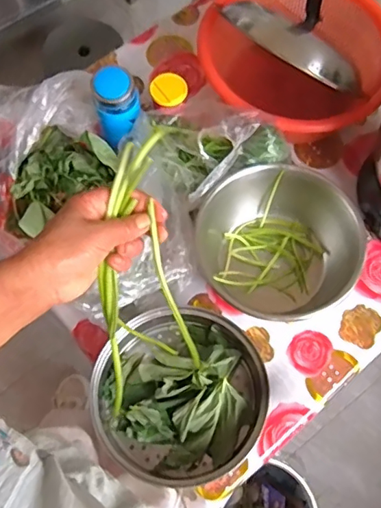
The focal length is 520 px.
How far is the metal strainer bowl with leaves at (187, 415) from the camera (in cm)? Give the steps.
Endpoints: (185, 306), (184, 489)
True size ≈ 29.8 cm
Apparent size = √((185 − 184)² + (489 − 306)²) = 183 px
Distance from the camera = focal length × true size / apparent size = 520 × 29.8 / 183 = 84.7 cm
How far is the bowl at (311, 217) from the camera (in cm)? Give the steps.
Endpoints: (193, 241), (367, 241)
True size ≈ 30.3 cm
Apparent size = 367 − 193 = 174 px
Distance from the camera = focal length × true size / apparent size = 520 × 30.3 / 174 = 90.6 cm
